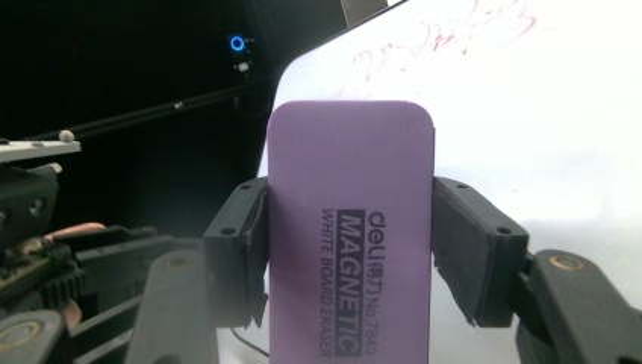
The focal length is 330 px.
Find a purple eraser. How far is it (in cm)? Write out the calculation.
Position in the image: (350, 147)
Endpoints: (270, 232), (429, 232)
Apparent size = 429 - 270 = 159 px
Real size ≈ 4.2 cm
Depth = focal length · real size / apparent size = 330 · 4.2 / 159 = 8.7 cm
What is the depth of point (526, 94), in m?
0.17
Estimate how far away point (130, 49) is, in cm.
107.4
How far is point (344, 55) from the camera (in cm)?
30.7
